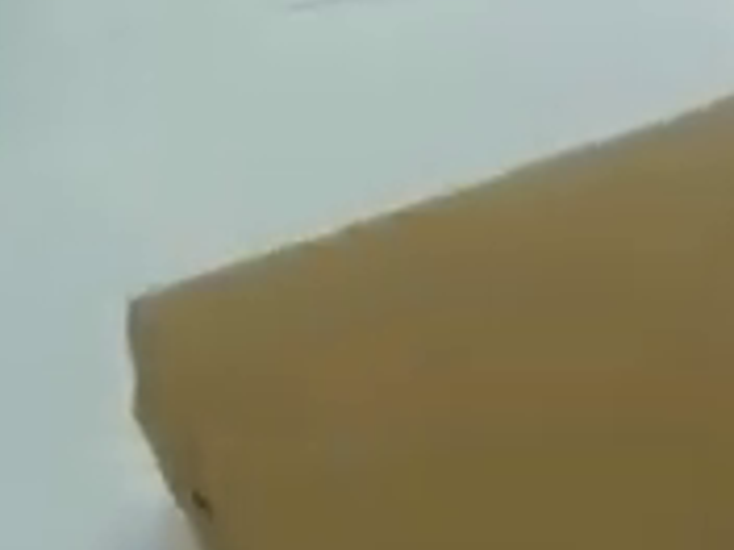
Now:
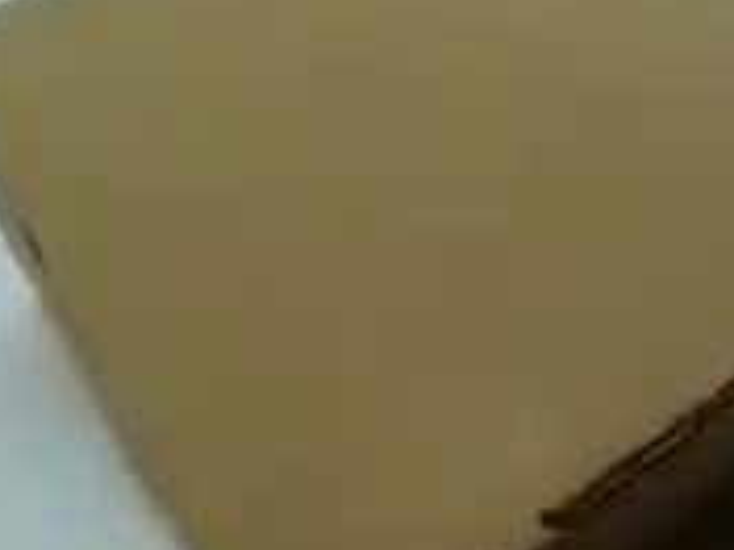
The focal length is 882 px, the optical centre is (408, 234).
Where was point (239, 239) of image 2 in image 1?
[359, 406]
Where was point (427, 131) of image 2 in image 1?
[495, 343]
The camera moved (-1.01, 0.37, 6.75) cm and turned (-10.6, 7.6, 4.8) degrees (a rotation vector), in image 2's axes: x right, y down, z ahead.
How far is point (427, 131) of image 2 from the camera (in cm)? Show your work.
Same point in image 1: (495, 343)
Lens distortion: small
Without the rotation = (495, 343) rotated by (10.6, -7.6, -4.8) degrees = (379, 176)
Disparity in x = 379 - 427 = -48 px
Pixels from centre = 379 - 408 = -29 px
Depth = (focal length * move right - pixels from centre * move ahead) / disparity = (882 * (-1.01) - (-29) * 6.75) / (-48) = (-890.82 - (-195.75)) / (-48) = -695.07 / (-48) = 14.5 cm
